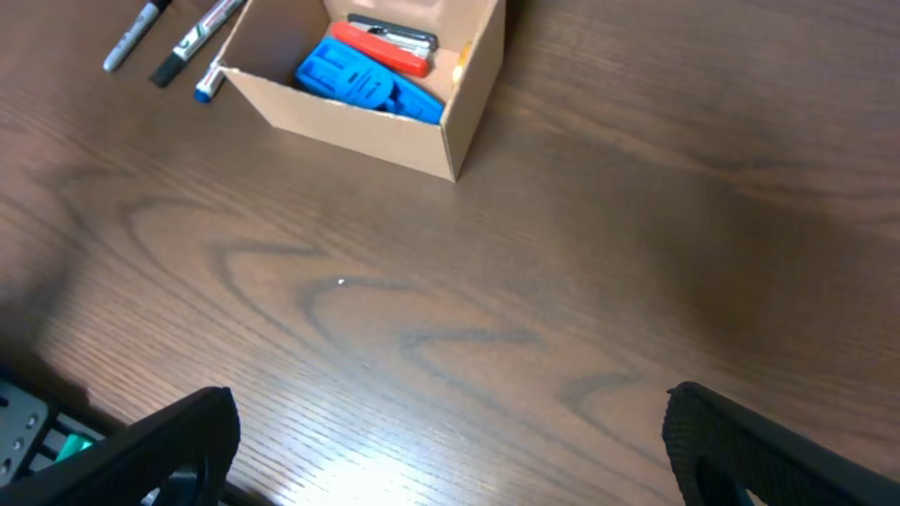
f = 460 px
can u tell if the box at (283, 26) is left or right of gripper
left

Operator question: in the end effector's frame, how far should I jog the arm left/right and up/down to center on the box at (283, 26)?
0.148 metres to the left / 0.086 metres up

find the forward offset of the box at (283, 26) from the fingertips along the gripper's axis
about 0.381 metres

